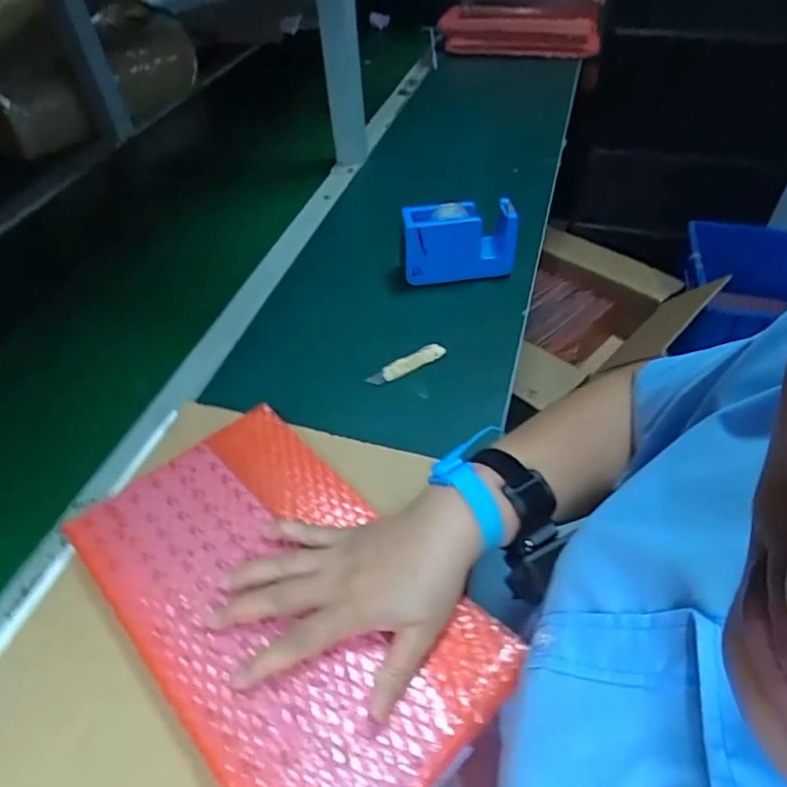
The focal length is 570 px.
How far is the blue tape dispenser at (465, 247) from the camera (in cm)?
67.2
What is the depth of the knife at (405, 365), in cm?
58.7
